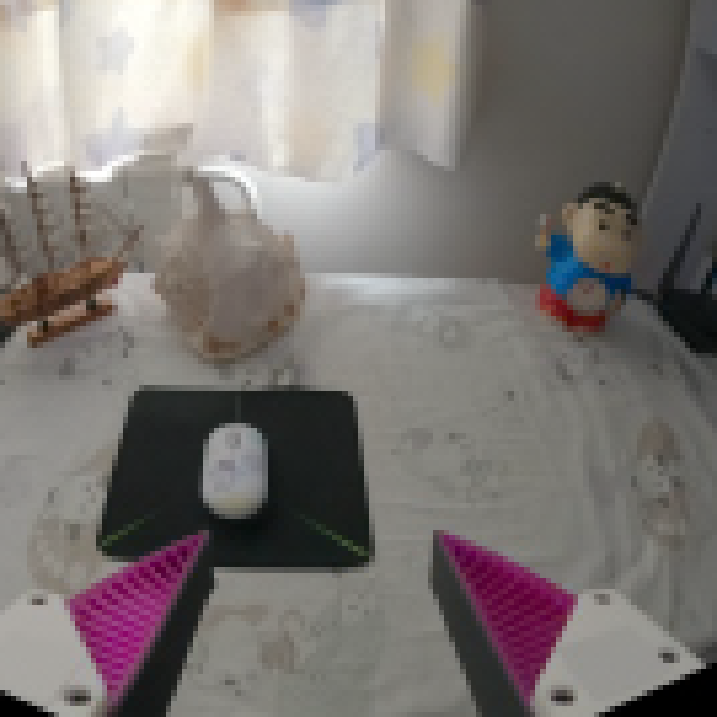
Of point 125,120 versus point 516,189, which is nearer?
point 125,120

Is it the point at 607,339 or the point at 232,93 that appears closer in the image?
the point at 232,93

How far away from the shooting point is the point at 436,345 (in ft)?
1.991

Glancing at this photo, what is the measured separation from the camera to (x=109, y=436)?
1.427ft

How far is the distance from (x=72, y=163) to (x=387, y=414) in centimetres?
64.9

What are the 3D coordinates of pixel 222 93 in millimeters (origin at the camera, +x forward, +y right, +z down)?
(610, -201, -406)

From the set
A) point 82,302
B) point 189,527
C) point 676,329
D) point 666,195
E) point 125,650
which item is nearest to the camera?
point 125,650

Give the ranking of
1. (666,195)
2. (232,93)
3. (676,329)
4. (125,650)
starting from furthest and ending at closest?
1. (666,195)
2. (676,329)
3. (232,93)
4. (125,650)

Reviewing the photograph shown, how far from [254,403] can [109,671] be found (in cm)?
43.4

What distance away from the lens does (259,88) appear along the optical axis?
0.610 meters

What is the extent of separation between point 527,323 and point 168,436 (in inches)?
20.11

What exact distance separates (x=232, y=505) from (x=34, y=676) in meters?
0.328

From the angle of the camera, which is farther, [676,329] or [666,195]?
[666,195]

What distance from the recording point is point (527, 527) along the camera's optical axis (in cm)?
42.9

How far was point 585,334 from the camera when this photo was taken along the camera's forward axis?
26.21 inches

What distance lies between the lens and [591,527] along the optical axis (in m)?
0.432

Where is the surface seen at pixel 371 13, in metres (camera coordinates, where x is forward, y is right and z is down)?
(0.528, 0.028, -0.487)

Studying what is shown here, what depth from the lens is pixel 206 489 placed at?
0.383m

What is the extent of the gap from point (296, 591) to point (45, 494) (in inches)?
10.30

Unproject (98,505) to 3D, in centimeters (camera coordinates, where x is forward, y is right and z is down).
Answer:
(37.7, -24.2, 13.9)

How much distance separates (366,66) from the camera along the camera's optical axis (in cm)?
58.5

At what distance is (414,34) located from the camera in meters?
0.630

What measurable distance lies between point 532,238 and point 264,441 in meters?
0.748
